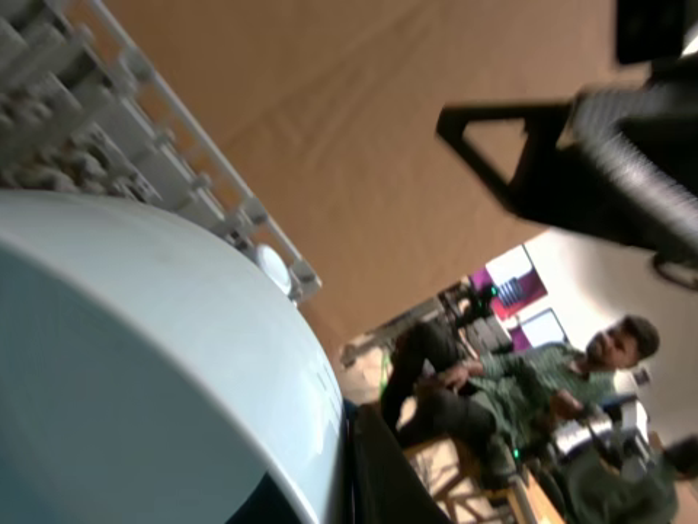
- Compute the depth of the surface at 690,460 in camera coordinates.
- 82.1 inches.
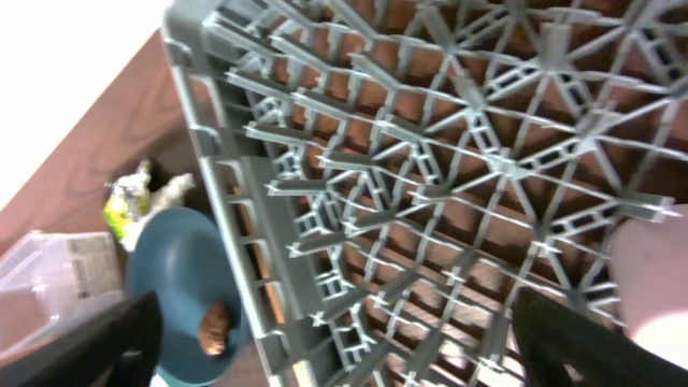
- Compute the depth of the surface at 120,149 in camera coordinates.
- 21.3 inches.
